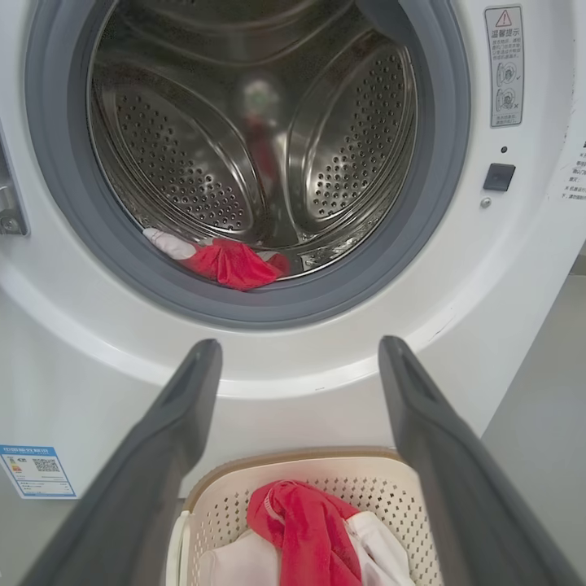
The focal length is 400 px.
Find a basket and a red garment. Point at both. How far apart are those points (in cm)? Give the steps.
Basket: at (361, 474), depth ≈ 50.1 cm
Red garment: at (296, 515), depth ≈ 41.3 cm
Gap in the image plane ≈ 8.2 cm
Depth gap = 50.1 - 41.3 = 8.8 cm
Straight-line distance = √(gap in the image plane² + depth gap²) = √(8.2² + 8.8²) = 12.0 cm
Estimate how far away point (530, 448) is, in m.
0.70
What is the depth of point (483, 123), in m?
0.31
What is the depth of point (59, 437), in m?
0.45
